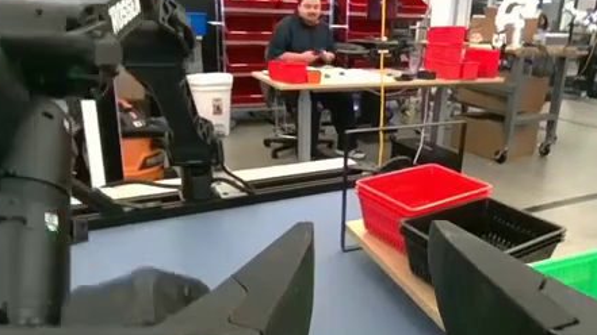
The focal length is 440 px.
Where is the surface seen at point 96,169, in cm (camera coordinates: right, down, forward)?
(-103.2, 1.0, 232.0)

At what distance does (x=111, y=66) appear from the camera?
255 millimetres

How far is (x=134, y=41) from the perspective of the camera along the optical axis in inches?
18.61

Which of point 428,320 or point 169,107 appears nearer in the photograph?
point 428,320

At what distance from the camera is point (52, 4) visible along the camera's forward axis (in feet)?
0.794

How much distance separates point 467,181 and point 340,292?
22.3 centimetres

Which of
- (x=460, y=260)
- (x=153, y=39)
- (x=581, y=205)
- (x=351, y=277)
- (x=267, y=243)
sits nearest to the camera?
(x=460, y=260)

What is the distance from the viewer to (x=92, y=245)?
640mm

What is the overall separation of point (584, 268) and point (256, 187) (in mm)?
541

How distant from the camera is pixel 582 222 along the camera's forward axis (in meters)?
2.473

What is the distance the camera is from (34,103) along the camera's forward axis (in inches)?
8.59

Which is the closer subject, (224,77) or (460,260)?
(460,260)

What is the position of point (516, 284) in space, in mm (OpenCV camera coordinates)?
(35, 19, 69)

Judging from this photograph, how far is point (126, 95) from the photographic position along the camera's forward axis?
3.543 m

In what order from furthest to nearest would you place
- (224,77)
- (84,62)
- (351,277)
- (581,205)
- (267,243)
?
(224,77) → (581,205) → (267,243) → (351,277) → (84,62)

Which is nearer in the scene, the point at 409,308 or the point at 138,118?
the point at 409,308

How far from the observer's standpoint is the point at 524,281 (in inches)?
2.74

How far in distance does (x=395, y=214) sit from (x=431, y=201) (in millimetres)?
125

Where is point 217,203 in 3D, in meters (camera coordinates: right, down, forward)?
(-0.135, 0.060, 0.748)

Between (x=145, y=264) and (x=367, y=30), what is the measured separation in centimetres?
440.6

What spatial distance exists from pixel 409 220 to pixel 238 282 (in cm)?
42.3

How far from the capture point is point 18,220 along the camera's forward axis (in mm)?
193

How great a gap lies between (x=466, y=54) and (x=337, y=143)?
120.5cm
